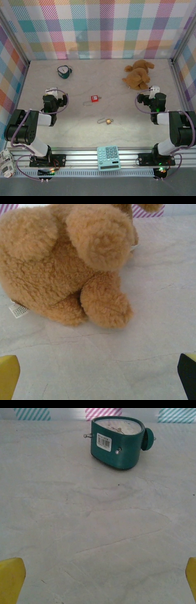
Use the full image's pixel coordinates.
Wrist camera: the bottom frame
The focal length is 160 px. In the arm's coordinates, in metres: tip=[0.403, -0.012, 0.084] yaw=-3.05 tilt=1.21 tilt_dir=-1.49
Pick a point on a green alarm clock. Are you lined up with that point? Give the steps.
Green alarm clock: pixel (117, 440)
Spot straight below the gripper: (103, 597)
Offset right in the image ≈ 0.020 m
Offset up in the image ≈ 0.186 m
Image right, in the arm's axes = (cos(yaw), sin(yaw)) = (cos(-3.05), sin(-3.05)) = (-0.996, -0.091)
Image up, in the arm's axes = (-sin(yaw), cos(yaw)) = (0.091, -0.996)
Move = offset right · image right + offset up · image up = 0.020 · (-0.996, -0.091) + 0.186 · (0.091, -0.996) = (-0.003, -0.187) m
New position = tip + move = (0.403, -0.012) + (-0.003, -0.187) = (0.400, -0.199) m
Distance to move = √((-0.003)² + (-0.187)²) = 0.187 m
Lined up (within 0.02 m)? 0.187 ≥ 0.02, so no
